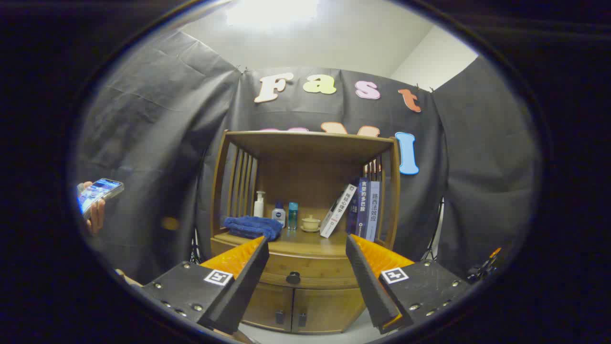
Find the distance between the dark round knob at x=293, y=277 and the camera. 12.8 inches
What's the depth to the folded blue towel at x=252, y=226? 17.9 inches
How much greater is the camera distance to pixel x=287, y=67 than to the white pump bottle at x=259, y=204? 12.6 inches
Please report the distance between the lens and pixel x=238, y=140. 20.3 inches
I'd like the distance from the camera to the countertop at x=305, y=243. 18.7 inches
